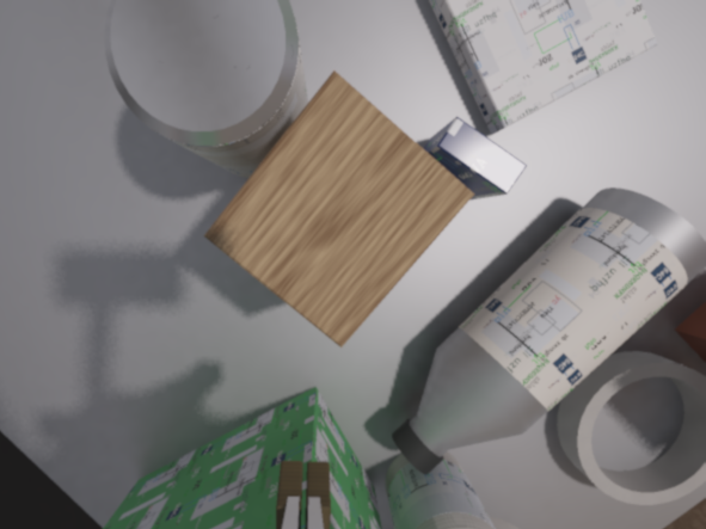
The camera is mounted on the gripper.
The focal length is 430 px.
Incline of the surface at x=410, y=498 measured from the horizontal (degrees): 90°
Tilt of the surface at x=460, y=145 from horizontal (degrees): 0°
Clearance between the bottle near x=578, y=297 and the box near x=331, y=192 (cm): 6.7cm
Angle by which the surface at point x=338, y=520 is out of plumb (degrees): 0°
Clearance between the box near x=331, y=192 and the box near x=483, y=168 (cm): 2.6cm
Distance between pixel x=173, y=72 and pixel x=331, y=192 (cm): 6.7cm
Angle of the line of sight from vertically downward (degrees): 7°
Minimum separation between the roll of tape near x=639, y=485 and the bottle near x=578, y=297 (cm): 2.6cm
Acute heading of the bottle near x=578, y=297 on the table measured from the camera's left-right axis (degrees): 46°
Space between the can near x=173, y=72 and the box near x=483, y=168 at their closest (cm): 6.6cm
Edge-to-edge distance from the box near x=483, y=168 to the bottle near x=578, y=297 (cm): 4.3cm
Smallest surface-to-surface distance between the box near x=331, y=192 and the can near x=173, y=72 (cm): 1.0cm
